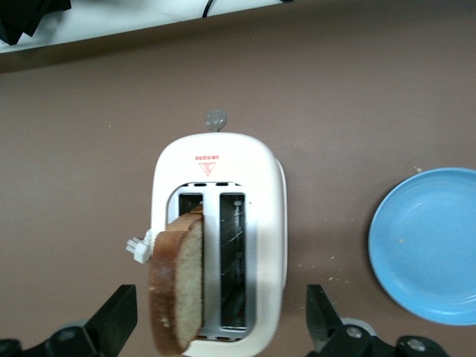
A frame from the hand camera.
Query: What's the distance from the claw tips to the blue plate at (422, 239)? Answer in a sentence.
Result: The blue plate is 33.8cm away.
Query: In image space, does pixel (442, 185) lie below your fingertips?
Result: No.
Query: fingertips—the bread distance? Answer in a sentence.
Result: The gap is 5.6cm.
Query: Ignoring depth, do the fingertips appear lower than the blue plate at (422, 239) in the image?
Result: Yes.
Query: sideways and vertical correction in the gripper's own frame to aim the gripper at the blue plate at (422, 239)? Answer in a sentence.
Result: Move the gripper 25.5cm to the right and 3.5cm down.
